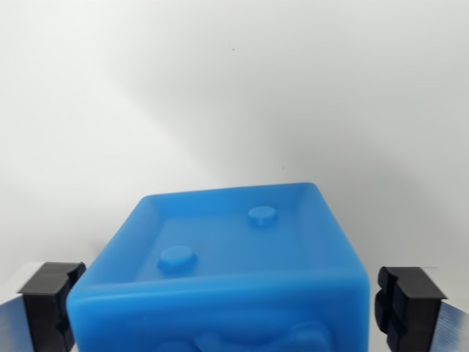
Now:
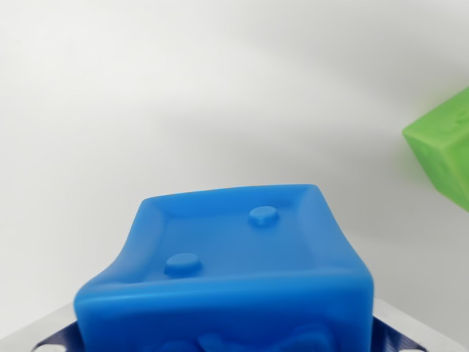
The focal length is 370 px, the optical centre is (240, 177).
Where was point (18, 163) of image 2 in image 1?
[8, 152]
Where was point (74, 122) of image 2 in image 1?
[174, 123]
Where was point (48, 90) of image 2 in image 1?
[154, 31]
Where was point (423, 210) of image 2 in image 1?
out of view
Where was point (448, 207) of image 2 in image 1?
out of view
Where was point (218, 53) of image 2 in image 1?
out of view
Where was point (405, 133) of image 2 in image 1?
out of view
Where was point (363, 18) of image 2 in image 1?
out of view
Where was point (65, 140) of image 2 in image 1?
[136, 149]
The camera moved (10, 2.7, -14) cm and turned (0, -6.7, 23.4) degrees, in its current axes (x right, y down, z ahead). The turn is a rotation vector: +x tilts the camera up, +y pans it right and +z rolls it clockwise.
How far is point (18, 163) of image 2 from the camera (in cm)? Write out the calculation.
In image 1: (8, 152)
Lens distortion: small
With the camera's turn undone = (8, 152) rotated by (0, 6.7, -23.4) degrees = (72, 234)
Shift in y = 234 − 163 = 71 px
Pixels from centre = 234 − 177 = 57 px
Depth = (focal length × move down − pixels from centre × move ahead) / shift = (370 × 2.7 − 57 × (-14)) / 71 = (999 − (-798)) / 71 = 1797 / 71 = 25.3 cm
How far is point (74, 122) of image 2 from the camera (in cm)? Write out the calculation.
In image 1: (174, 123)
Lens distortion: small
With the camera's turn undone = (174, 123) rotated by (0, 6.7, -23.4) degrees = (201, 145)
Shift in x = 201 − 74 = 127 px
Pixels from centre = 201 − 240 = -39 px
Depth = (focal length × move right − pixels from centre × move ahead) / shift = (370 × 10 − (-39) × (-14)) / 127 = (3700 − 546) / 127 = 3154 / 127 = 24.8 cm
